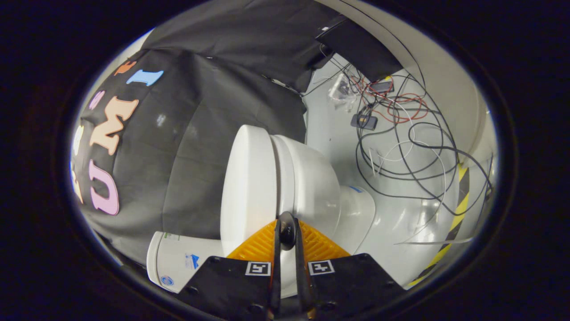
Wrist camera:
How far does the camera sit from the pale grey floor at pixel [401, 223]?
Around 24.5 cm

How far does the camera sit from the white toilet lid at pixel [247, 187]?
Around 13.6 cm

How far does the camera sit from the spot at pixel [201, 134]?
Around 55.7 cm

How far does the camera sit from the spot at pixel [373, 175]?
Around 36.0 cm

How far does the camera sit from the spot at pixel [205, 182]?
Around 54.9 cm

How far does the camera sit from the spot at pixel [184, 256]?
Around 24.4 cm

